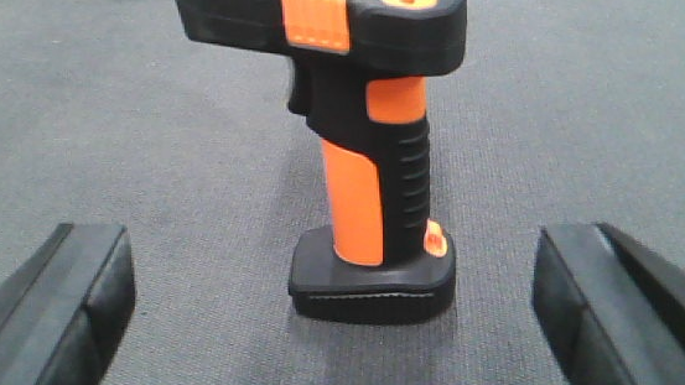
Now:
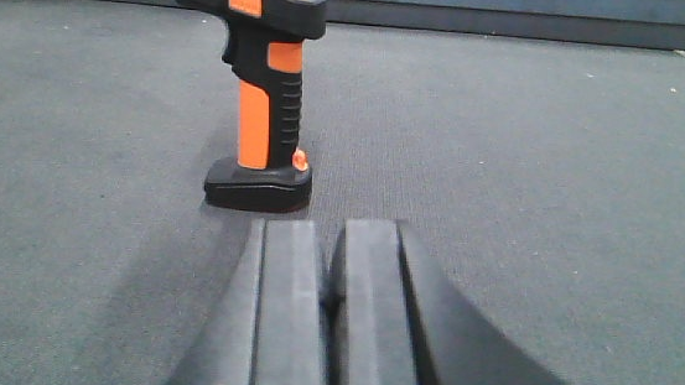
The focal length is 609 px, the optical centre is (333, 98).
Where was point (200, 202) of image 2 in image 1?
[286, 311]
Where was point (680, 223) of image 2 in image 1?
out of view
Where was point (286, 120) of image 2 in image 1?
[410, 195]
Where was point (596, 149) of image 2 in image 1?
out of view
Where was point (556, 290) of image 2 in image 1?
out of view
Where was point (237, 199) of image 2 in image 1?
[343, 311]
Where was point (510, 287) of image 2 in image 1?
out of view
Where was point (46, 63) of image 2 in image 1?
[67, 58]
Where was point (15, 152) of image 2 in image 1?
[25, 232]
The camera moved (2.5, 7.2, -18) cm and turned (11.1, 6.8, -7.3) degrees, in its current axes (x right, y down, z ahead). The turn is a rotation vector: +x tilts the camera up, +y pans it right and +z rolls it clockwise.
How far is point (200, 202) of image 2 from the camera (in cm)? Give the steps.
Match in image 1: (286, 311)
Lens distortion: small
Without the rotation = (286, 311) rotated by (-11.1, -6.8, 7.3) degrees = (166, 447)
Shift in y = 447 − 202 = 245 px
Pixels from centre = 447 − 98 = 349 px
Depth = (focal length × move down − pixels from centre × move ahead) / shift = (609 × 7.2 − 349 × (-18)) / 245 = (4384.8 − (-6282)) / 245 = 10666.8 / 245 = 43.5 cm
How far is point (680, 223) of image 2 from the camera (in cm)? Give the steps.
Match in image 1: out of view, so can't triangulate
Depth by eye ≈ 44.7 cm
